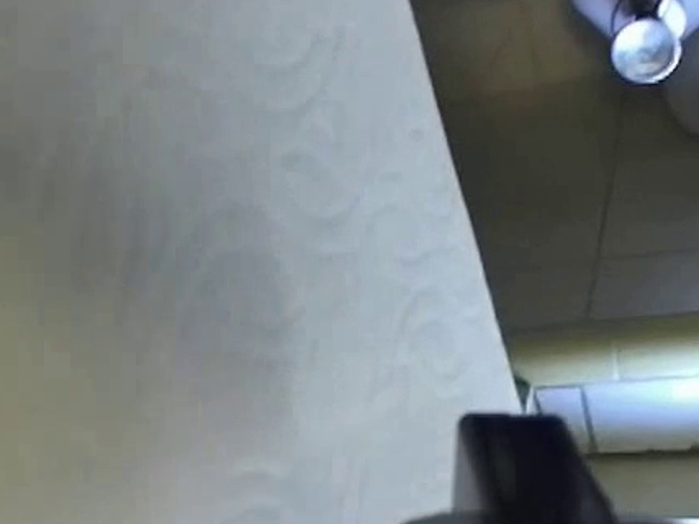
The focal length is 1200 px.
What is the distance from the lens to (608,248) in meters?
0.570

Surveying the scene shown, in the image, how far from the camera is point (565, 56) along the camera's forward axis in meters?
0.643

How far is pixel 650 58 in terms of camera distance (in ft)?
1.716

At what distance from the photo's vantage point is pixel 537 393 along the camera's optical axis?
53.7cm

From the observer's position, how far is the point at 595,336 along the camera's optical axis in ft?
1.727

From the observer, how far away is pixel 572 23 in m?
0.629

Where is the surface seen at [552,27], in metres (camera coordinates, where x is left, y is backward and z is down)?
(-0.103, -0.635, -0.119)

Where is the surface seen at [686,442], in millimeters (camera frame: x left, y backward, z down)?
(-148, -531, 80)

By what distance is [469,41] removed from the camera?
2.154 ft

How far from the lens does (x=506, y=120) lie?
0.677 metres

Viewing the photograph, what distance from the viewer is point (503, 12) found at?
2.099ft
